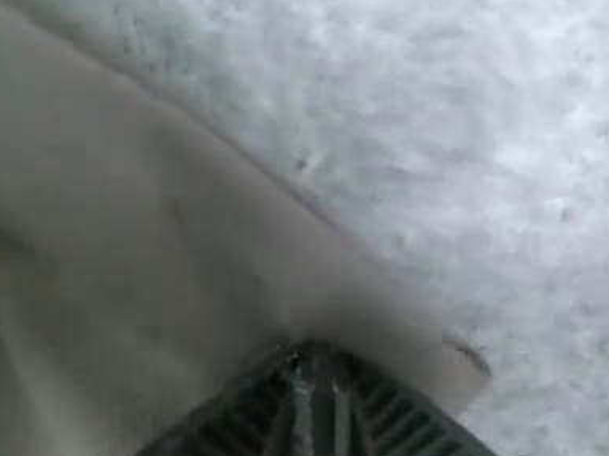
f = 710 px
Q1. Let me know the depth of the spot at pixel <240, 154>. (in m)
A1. Roughly 0.112 m.

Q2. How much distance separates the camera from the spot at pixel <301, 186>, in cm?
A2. It's about 11.5 cm away.

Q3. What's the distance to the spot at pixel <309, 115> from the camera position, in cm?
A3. 11.2 cm from the camera.

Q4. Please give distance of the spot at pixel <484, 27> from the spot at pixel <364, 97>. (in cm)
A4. It comes to 2.1 cm.

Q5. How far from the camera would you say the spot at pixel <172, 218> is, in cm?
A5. About 11.3 cm.

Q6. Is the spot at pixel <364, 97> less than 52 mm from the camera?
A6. No

